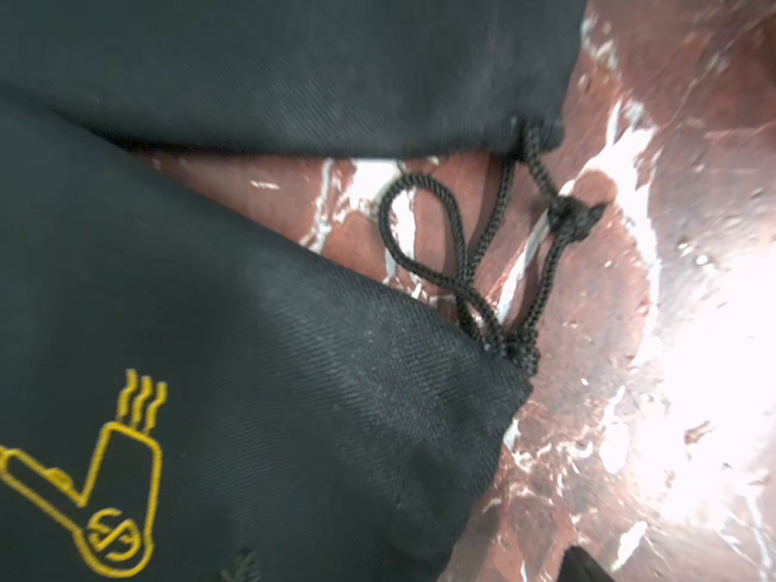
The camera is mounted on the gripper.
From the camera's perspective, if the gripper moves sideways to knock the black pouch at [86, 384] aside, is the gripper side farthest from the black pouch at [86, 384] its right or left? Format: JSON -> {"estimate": "right"}
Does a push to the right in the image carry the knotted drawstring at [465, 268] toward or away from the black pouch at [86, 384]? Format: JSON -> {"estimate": "away from"}
